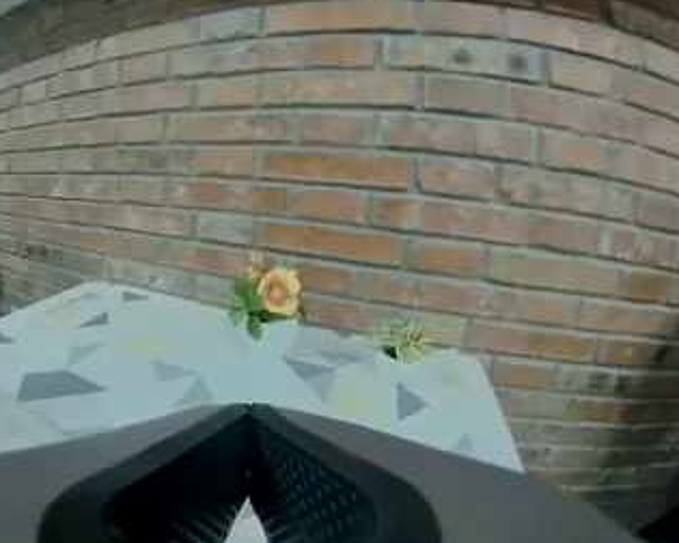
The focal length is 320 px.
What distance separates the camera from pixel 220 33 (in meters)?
0.430

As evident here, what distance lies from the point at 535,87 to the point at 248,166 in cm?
45.7

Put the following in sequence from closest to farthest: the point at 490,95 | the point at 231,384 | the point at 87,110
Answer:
the point at 231,384 < the point at 490,95 < the point at 87,110

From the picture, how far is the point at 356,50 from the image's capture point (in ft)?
1.405

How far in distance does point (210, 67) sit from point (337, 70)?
0.216 meters

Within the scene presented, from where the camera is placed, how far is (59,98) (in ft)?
1.585

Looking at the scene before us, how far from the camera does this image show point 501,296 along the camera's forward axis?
512 mm

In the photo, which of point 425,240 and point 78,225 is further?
point 78,225

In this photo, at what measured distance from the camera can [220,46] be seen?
1.436 feet

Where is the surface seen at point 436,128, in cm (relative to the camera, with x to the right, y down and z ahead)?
(14.7, -20.3, 45.2)

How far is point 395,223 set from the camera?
498 millimetres

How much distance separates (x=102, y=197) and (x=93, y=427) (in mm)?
491

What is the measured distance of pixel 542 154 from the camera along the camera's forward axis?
445 millimetres

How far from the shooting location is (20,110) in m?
0.498

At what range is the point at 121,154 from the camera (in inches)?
20.05

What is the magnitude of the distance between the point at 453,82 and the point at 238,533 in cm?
57.9

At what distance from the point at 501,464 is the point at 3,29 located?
4.478ft

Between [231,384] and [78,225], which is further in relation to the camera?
[78,225]

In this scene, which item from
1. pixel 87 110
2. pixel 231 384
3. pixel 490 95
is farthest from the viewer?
pixel 87 110

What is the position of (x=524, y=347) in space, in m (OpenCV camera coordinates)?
(0.313, 0.128, 0.531)

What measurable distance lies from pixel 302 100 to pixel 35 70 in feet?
2.253

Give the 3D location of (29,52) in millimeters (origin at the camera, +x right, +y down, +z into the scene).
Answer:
(-726, -543, 449)

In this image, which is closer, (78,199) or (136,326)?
(136,326)
